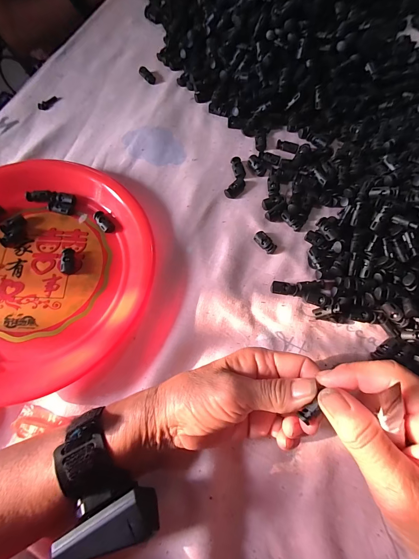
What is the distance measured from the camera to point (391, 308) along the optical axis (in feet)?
0.877

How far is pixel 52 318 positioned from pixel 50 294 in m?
0.025

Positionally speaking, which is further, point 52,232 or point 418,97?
point 418,97

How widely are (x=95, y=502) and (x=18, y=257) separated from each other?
9.62 inches

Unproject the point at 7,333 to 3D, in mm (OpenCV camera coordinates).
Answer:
(-202, 54, 268)

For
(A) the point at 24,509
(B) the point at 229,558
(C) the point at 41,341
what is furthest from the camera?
(C) the point at 41,341

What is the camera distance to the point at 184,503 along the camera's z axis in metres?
0.227

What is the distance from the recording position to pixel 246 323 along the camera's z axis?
10.98 inches

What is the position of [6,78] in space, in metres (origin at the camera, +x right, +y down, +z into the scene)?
(-0.426, -0.421, 0.561)

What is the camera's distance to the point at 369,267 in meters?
0.274

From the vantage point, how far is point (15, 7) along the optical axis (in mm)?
511

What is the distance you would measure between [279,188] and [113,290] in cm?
23.0

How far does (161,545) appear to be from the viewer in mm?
224

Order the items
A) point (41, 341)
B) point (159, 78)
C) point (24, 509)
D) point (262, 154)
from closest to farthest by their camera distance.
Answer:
point (24, 509)
point (41, 341)
point (262, 154)
point (159, 78)

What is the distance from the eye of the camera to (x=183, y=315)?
0.281m

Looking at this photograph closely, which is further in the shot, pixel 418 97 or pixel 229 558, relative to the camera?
pixel 418 97

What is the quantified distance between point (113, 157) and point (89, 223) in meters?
0.099

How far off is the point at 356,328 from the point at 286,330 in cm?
7.3

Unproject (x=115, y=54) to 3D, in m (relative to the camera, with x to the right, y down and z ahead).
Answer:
(-0.141, -0.338, 0.403)

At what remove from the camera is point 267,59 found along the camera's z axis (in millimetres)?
332

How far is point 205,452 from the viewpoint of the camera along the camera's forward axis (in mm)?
239

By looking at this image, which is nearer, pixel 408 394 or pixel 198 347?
pixel 408 394

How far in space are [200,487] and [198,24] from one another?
55.0cm
